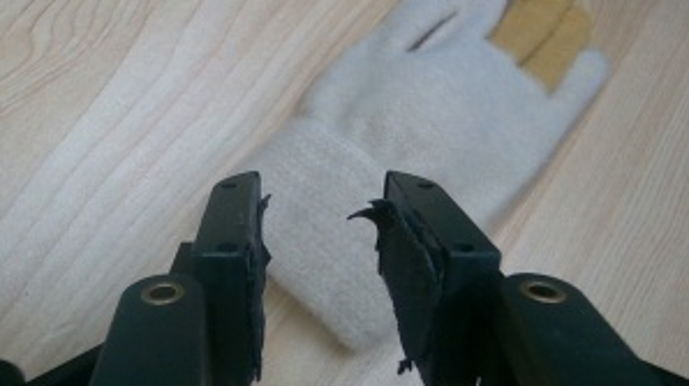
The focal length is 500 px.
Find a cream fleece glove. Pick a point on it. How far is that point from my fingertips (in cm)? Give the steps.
Where the fingertips would meet: at (311, 202), depth ≈ 10.8 cm
Cream fleece glove: at (426, 107), depth ≈ 19.8 cm
Forward = object depth - fingertip depth = 19.8 - 10.8 = 9.0 cm
Right of the fingertips ≈ 4.9 cm
Down from the fingertips ≈ -4.2 cm
Distance = √(forward² + right² + down²) = √(9.0² + 4.9² + (-4.2)²) = 11.1 cm
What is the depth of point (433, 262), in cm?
8.3
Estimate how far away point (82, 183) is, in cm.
17.7
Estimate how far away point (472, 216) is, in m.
0.193
